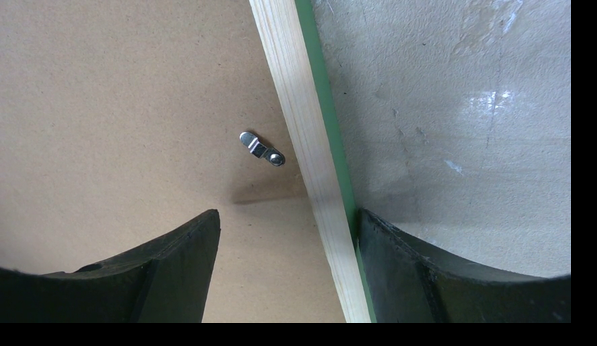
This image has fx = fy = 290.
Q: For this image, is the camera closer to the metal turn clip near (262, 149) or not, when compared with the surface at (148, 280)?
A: No
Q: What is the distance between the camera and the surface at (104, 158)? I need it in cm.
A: Approximately 19.3 centimeters
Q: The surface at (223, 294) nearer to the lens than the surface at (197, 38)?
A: No
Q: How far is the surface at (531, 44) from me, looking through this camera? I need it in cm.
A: Approximately 9.4 centimeters
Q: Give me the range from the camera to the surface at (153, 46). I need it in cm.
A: Approximately 13.9 centimeters
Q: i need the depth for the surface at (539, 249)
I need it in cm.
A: Approximately 13.0 centimeters
